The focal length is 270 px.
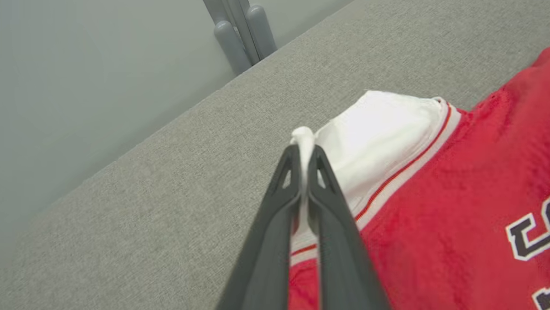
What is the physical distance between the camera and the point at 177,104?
1.985 feet

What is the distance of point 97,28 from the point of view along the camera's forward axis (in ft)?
1.370

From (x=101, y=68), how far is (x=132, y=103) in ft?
0.301

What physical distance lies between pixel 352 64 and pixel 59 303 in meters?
0.313

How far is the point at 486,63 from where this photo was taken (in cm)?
21.9

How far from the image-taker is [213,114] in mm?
274

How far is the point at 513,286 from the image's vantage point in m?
0.148

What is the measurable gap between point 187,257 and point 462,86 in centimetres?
25.7

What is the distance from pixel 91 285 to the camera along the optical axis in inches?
8.44

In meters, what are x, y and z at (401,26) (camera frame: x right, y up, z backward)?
(0.131, 0.133, -0.265)

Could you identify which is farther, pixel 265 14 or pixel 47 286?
pixel 265 14

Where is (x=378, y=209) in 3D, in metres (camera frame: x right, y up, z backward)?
(0.068, -0.036, -0.177)

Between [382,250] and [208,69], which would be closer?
[382,250]

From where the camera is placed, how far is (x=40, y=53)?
1.309ft

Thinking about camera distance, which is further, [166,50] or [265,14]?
[265,14]

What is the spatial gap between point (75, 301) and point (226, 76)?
0.504 metres

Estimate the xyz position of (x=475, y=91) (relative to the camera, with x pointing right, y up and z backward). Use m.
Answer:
(0.166, 0.052, -0.209)

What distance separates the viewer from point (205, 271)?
0.197 metres

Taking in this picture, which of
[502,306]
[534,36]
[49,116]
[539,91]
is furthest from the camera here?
[49,116]

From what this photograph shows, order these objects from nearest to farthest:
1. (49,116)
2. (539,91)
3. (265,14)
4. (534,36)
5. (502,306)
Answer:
(502,306) < (539,91) < (534,36) < (49,116) < (265,14)

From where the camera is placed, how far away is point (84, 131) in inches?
20.69

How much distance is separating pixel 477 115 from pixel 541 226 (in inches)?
3.27

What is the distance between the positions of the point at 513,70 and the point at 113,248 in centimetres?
36.2
